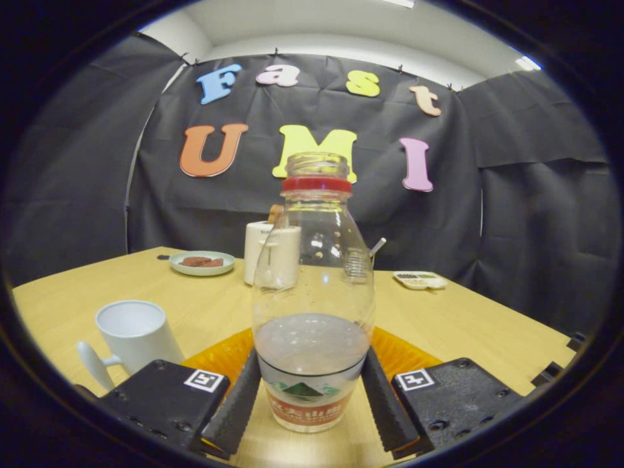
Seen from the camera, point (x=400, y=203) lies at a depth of 0.844 meters.
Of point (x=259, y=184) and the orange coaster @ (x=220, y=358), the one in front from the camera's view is the orange coaster @ (x=220, y=358).
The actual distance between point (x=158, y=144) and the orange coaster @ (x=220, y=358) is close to 1.116 meters.
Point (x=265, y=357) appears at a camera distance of 0.086 meters.
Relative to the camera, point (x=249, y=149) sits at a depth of 0.804 meters.
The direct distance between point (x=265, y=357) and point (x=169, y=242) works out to 0.930 meters.
